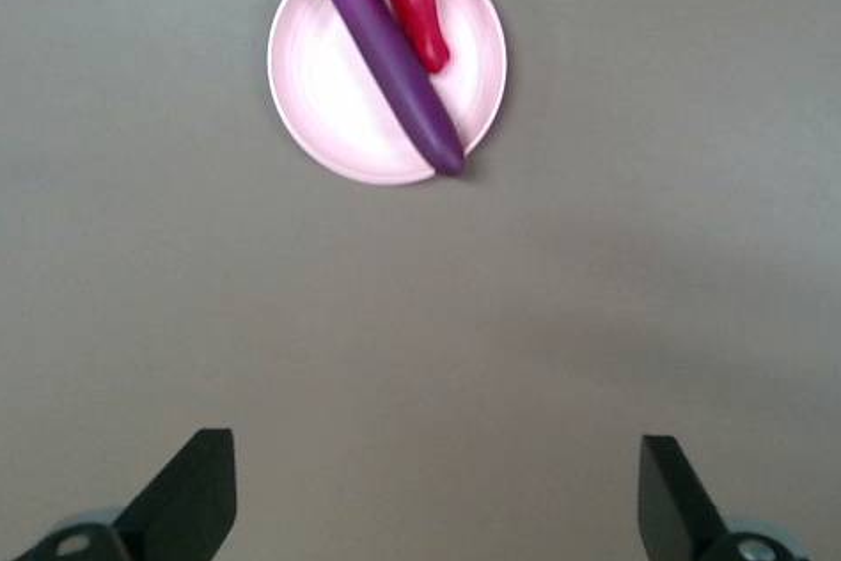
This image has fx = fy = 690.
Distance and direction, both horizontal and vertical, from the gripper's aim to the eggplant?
Adjust 64 millimeters left and 160 millimeters up.
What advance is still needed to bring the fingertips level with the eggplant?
Approx. 394 millimeters.
